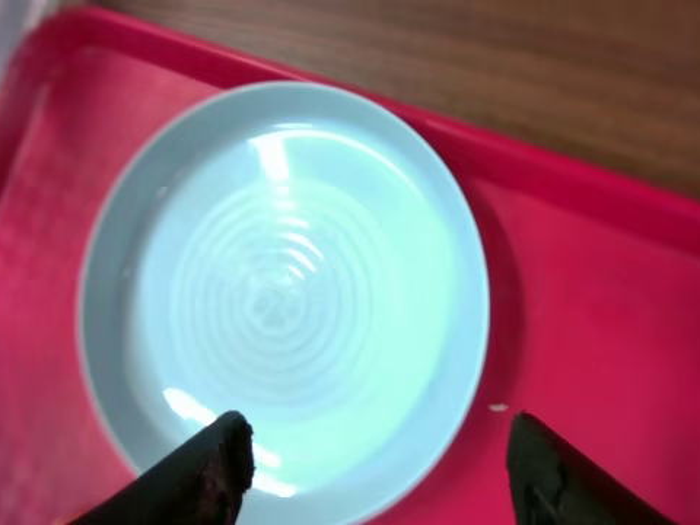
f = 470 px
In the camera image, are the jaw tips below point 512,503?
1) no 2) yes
1)
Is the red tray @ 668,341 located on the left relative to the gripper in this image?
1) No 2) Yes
1)
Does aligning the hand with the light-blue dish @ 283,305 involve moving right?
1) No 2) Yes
1)
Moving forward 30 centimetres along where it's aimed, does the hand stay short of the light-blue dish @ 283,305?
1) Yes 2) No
2)
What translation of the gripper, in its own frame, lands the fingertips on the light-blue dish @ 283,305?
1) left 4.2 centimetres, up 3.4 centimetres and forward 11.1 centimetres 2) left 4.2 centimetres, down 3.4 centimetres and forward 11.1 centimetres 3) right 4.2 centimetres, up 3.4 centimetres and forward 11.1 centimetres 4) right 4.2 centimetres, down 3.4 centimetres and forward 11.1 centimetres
2)
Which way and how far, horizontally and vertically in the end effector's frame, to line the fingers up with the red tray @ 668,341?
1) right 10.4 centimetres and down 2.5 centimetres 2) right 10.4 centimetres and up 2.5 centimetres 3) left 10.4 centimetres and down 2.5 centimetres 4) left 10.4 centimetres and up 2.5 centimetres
1)
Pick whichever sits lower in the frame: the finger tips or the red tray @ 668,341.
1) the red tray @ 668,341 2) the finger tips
2)
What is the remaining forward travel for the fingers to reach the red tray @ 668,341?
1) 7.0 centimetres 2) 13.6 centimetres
1)
